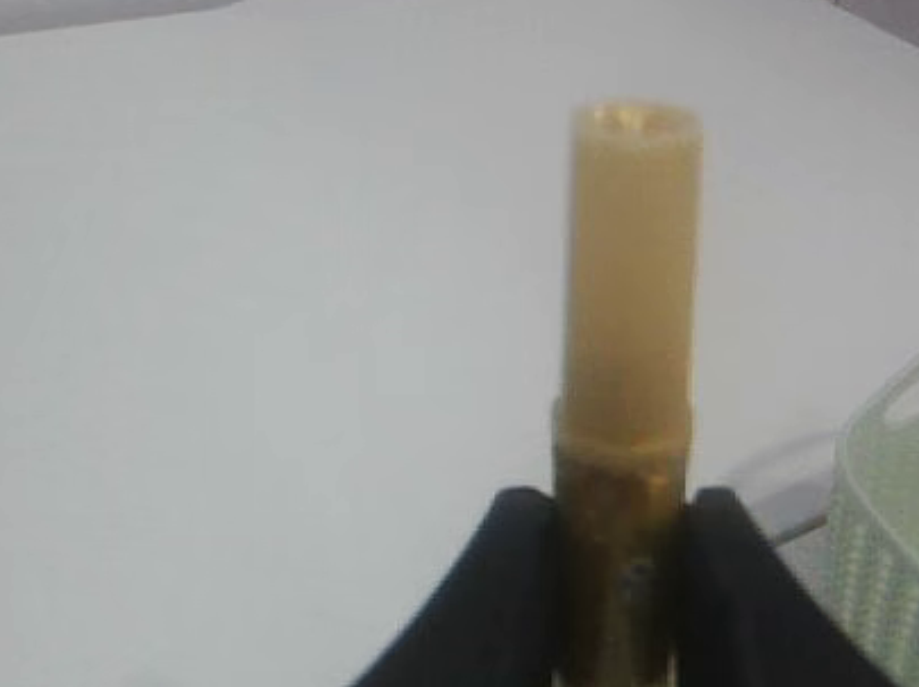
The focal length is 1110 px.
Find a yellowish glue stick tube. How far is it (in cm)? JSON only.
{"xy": [627, 402], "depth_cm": 10.6}
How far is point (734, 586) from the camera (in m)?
0.10
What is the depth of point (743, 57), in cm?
78.4
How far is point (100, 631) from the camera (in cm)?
35.5
